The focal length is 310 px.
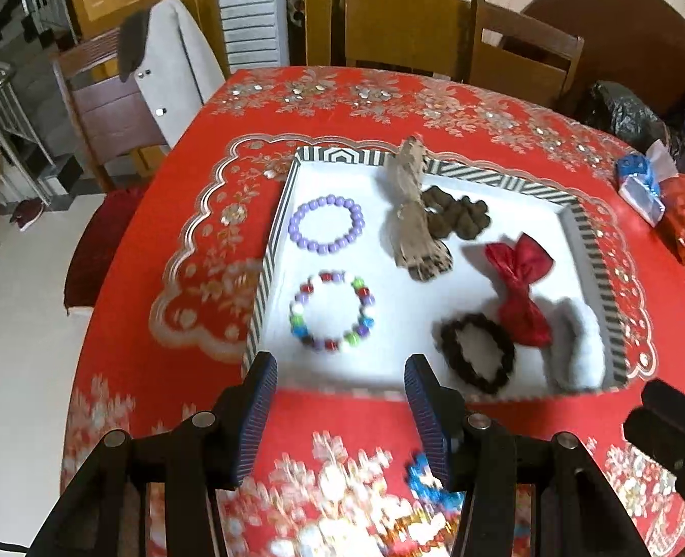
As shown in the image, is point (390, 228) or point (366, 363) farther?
point (390, 228)

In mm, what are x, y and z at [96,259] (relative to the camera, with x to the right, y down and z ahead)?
(-646, -54, 636)

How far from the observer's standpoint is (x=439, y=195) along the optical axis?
28.4 centimetres

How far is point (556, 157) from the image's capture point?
0.391 metres

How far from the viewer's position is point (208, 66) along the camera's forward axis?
2.029ft

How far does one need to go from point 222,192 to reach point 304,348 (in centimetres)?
19.5

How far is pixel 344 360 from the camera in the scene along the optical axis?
22.8 centimetres

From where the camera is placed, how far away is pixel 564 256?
0.289 metres

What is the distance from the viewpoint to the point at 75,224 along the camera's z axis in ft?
4.144

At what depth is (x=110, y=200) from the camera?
0.737m

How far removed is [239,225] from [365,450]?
0.228 metres

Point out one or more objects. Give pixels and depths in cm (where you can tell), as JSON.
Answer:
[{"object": "leopard-print hair tie", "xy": [417, 219]}, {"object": "multicolour bead bracelet", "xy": [332, 318]}, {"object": "black scrunchie", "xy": [477, 352], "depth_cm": 23.1}, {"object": "red bow", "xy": [519, 285], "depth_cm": 24.5}, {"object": "blurred blue bead ring", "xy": [427, 478]}, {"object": "white fluffy band", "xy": [578, 346]}]

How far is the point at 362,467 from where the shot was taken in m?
0.193

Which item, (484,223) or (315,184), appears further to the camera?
(315,184)

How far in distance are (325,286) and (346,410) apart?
0.101 m

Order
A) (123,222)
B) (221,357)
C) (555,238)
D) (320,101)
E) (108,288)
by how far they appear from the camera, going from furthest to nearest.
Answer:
(123,222), (320,101), (555,238), (108,288), (221,357)

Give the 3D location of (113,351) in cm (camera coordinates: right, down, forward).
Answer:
(-20.5, 6.4, 22.1)

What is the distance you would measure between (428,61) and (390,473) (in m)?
1.006
